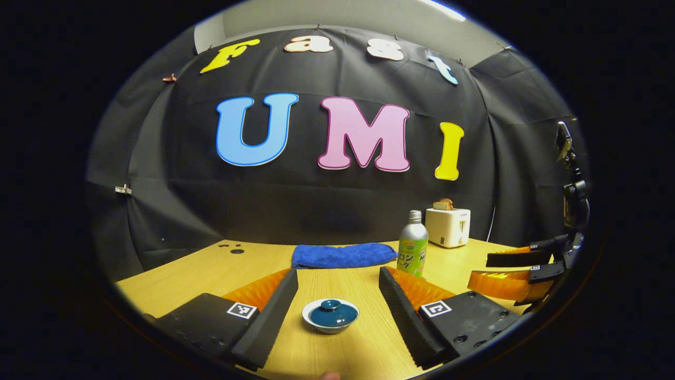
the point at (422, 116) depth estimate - 26 in.
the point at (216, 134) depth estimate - 20 in.
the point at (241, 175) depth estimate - 22 in.
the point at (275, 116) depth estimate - 22 in.
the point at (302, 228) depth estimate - 25 in.
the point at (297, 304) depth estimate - 10 in.
